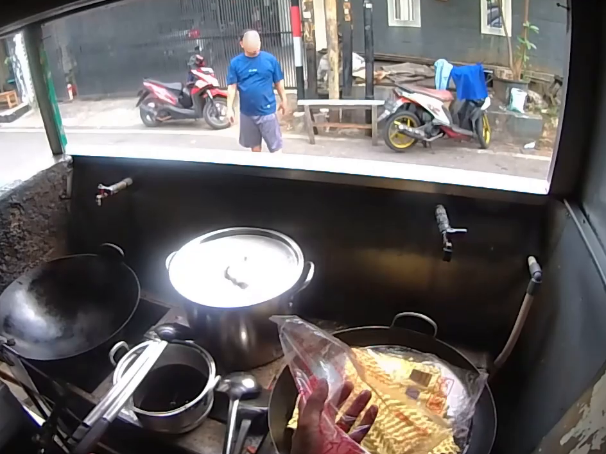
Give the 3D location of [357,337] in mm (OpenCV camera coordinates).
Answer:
(137, 265, 921)

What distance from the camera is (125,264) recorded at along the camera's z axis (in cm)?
110.9

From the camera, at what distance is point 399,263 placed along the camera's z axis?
970 millimetres

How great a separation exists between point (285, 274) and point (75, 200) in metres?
0.827

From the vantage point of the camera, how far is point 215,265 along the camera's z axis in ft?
3.058

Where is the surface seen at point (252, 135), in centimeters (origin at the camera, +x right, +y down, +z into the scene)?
(-47.0, -87.8, 368.8)

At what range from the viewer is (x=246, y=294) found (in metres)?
0.872

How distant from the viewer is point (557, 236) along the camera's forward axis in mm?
823

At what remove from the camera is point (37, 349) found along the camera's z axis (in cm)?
85.5

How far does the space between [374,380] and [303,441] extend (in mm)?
451

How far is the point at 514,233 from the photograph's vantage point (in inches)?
34.96

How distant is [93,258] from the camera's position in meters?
1.098

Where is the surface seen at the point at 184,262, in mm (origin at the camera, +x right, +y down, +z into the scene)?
(-289, 89, 942)

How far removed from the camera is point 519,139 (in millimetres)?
4098
